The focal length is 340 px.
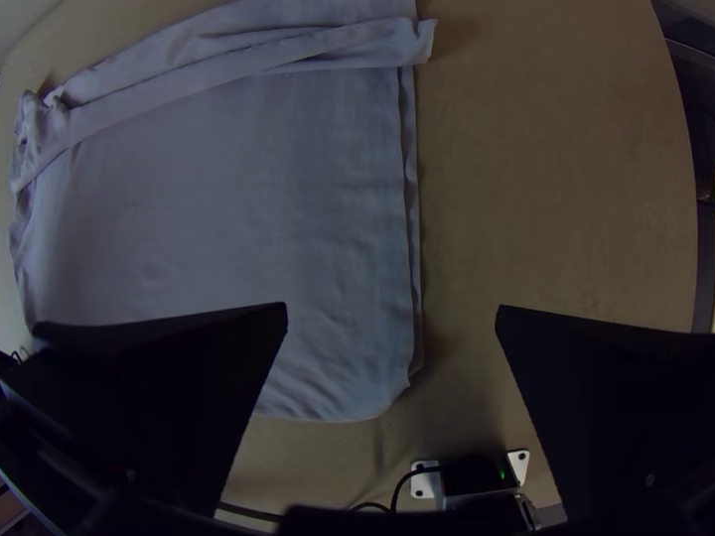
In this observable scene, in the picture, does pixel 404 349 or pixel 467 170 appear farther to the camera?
pixel 404 349

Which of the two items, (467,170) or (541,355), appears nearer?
(541,355)

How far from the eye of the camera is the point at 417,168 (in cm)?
25.3

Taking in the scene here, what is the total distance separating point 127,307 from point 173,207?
0.412 feet

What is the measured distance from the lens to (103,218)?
0.30 m

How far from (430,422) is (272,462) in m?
0.17

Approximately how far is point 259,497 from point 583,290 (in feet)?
1.32

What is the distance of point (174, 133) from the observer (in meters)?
0.27

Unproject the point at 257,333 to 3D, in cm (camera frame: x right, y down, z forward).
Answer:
(-2.8, 1.9, 9.2)

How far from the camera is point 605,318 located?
0.808ft

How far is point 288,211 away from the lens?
26.8 centimetres

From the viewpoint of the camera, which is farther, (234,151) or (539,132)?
(234,151)

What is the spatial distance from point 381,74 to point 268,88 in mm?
98

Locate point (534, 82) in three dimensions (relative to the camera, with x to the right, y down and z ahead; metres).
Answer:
(0.148, -0.155, 0.229)

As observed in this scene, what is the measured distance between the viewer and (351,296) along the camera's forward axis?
10.62 inches

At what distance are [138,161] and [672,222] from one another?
1.759 ft

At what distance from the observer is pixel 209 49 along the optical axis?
251 mm

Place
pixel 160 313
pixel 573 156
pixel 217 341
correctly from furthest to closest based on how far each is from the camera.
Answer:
pixel 160 313
pixel 573 156
pixel 217 341

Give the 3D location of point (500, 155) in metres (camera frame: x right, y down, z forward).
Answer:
(0.113, -0.088, 0.242)

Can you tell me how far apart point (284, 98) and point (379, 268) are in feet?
0.53

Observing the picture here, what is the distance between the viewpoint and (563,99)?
227 mm

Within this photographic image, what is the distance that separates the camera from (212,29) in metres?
0.25

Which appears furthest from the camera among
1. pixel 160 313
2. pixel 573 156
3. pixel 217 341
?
pixel 160 313
